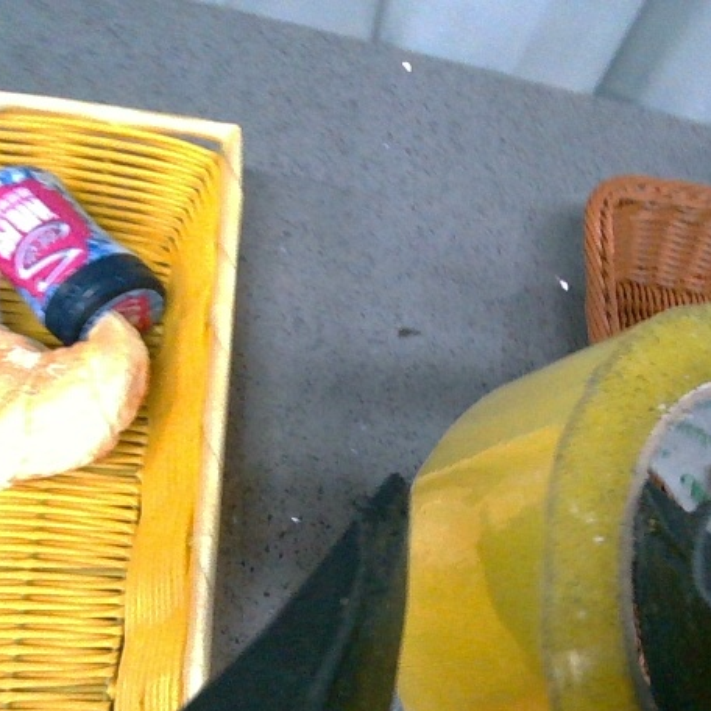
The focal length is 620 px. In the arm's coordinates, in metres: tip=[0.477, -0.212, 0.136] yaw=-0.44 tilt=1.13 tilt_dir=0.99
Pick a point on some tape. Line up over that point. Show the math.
Tape: pixel (498, 529)
Spot straight below the gripper: (512, 496)
Offset right in the picture ≈ -0.002 m
Offset up in the picture ≈ -0.007 m
Picture right, in the arm's axes = (cos(yaw), sin(yaw)) = (cos(-0.44), sin(-0.44)) = (0.905, -0.426)
Picture up, in the arm's axes = (-sin(yaw), cos(yaw)) = (0.426, 0.905)
Move = offset right × picture right + offset up × picture up = -0.002 × (0.905, -0.426) + (-0.007) × (0.426, 0.905) = (-0.005, -0.005) m
New position = tip + move = (0.477, -0.212) + (-0.005, -0.005) = (0.472, -0.217) m
Length of the move = √((-0.005)² + (-0.005)²) = 0.007 m
Lined up before moving (within 0.02 m)? 0.007 < 0.02, so yes
